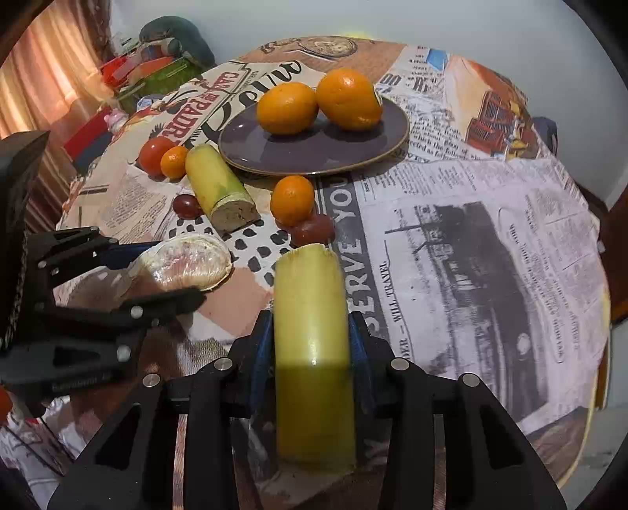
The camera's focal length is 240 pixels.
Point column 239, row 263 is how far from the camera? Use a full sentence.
The camera is separated from point column 239, row 263 by 15.6 cm.
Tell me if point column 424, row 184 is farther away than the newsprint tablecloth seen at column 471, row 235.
yep
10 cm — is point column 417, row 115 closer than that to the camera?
nope
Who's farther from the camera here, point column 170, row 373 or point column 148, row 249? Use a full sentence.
Of point column 170, row 373 and point column 148, row 249, the one farther from the camera is point column 148, row 249.
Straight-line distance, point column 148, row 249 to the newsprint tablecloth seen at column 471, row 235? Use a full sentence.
The Euclidean distance from point column 148, row 249 to the newsprint tablecloth seen at column 471, row 235 measures 23.2 cm.
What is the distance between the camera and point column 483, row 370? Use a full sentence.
Point column 483, row 370 sits 10.1 cm from the camera.
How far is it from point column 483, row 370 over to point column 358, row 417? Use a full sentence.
Taking depth into account, point column 483, row 370 and point column 358, row 417 are 7.7 cm apart.
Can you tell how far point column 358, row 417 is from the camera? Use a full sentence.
The distance from the camera to point column 358, row 417 comes out to 10.0 cm.
